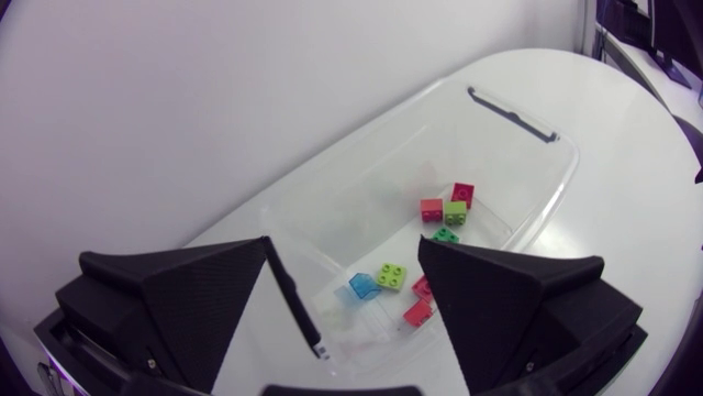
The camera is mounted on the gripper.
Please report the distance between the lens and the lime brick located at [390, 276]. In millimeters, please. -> 304 millimeters
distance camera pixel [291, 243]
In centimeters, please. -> 24.7 centimeters
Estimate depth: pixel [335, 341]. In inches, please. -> 6.1 inches
